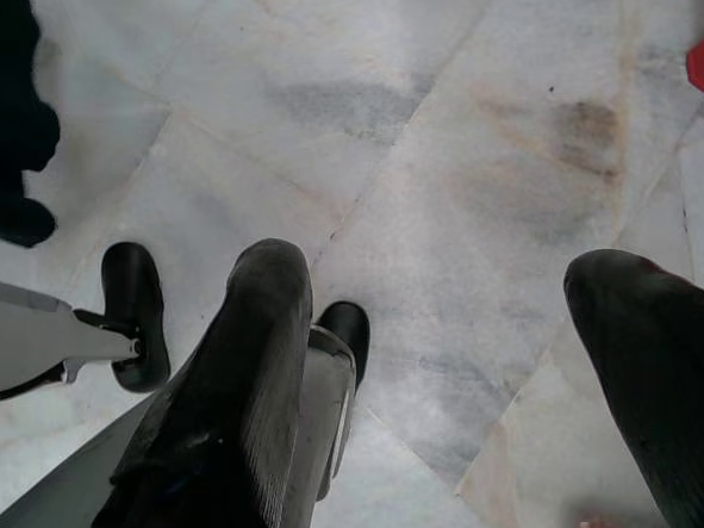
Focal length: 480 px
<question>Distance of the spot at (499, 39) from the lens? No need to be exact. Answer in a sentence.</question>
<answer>From the viewpoint of this photo, the spot at (499, 39) is 62 cm away.</answer>
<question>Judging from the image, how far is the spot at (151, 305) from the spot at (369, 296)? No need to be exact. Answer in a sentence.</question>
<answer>From the spot at (151, 305) to the spot at (369, 296) it is 28 cm.</answer>
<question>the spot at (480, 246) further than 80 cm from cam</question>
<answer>no</answer>
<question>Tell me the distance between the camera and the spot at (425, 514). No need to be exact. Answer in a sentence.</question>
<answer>The distance from the camera to the spot at (425, 514) comes out to 62 cm.</answer>
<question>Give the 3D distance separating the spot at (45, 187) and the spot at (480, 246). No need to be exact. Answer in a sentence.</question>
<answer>Measured in 3D, the distance from the spot at (45, 187) to the spot at (480, 246) is 57 cm.</answer>
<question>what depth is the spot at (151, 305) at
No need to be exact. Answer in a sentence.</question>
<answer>The camera is separated from the spot at (151, 305) by 62 cm.</answer>
